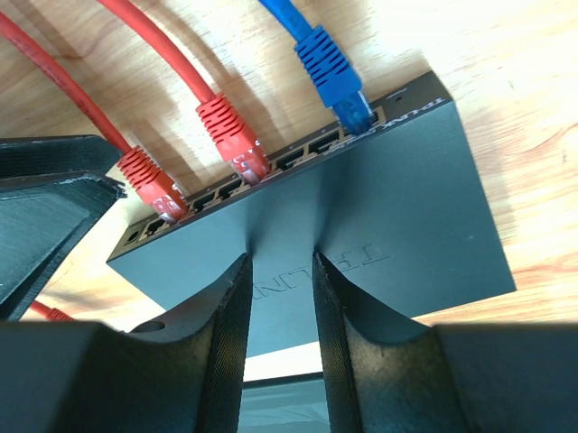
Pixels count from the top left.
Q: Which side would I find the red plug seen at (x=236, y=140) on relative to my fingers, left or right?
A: Left
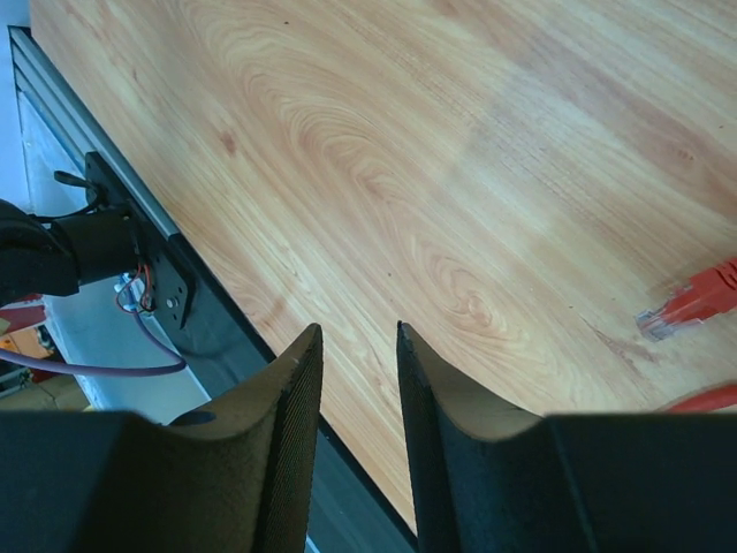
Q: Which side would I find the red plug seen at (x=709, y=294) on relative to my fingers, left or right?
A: Right
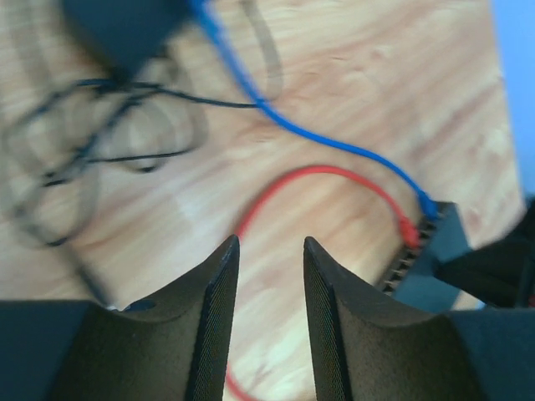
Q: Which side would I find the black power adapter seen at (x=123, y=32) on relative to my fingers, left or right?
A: Left
